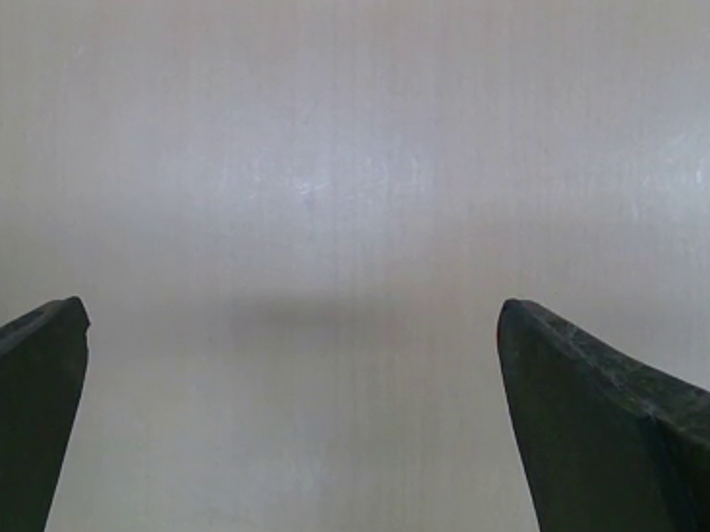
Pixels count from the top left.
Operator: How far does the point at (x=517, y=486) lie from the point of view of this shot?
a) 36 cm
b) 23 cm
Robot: b) 23 cm
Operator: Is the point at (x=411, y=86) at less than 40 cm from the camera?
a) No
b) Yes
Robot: b) Yes
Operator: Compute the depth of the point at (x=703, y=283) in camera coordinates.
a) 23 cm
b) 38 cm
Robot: a) 23 cm
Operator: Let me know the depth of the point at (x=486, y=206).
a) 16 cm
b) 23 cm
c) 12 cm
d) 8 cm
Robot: b) 23 cm
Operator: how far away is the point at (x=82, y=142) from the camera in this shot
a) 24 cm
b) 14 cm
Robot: a) 24 cm
